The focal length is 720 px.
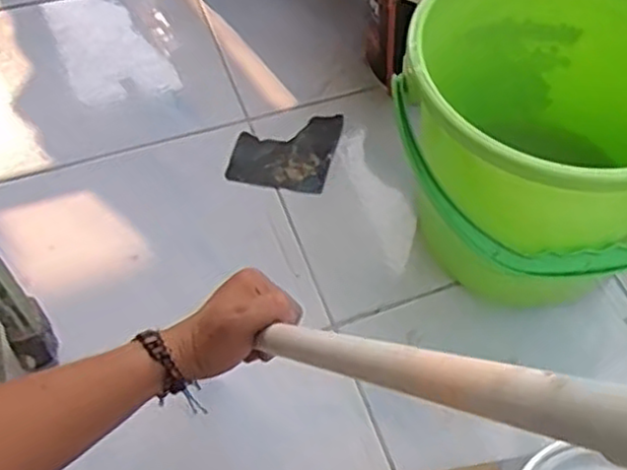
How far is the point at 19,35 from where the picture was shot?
1.006 meters

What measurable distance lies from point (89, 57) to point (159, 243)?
31.8 cm

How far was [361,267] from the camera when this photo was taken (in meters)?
0.865

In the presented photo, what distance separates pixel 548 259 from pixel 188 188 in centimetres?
41.7

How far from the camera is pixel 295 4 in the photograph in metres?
1.075

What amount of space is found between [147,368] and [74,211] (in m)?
0.367

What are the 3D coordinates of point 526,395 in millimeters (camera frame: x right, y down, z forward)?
(75, 56, 242)

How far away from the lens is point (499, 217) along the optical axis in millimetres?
610

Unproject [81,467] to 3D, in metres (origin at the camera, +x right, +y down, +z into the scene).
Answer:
(-0.190, 0.196, 0.648)

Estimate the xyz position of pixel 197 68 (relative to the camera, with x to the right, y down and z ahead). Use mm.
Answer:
(-143, -217, 961)

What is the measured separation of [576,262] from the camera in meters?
0.598

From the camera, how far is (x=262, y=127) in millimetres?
886

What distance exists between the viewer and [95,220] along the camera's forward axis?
0.822 metres

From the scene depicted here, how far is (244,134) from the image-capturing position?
34.41 inches

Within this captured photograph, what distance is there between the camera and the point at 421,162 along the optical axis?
62.9cm
